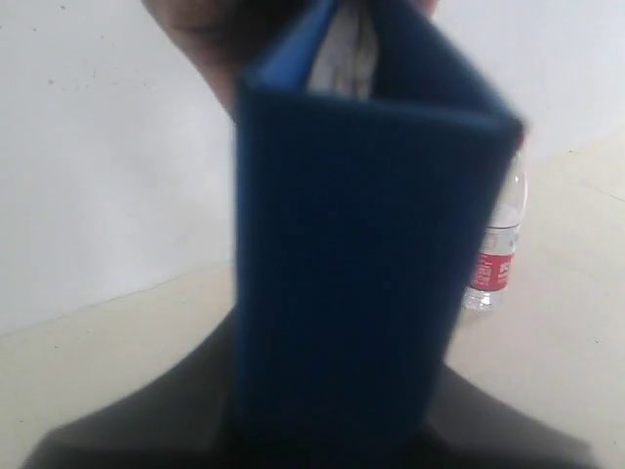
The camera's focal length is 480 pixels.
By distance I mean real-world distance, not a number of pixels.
point (132,106) to point (79,365) straight line: 30.3 cm
point (115,381) to point (613,149) straight line: 98.8 cm
point (614,388) to point (184,173) straight line: 52.3 cm
point (613,149) depth (from camera): 97.8 cm
d_depth(point (184,173), point (614,388)): 9.5 cm
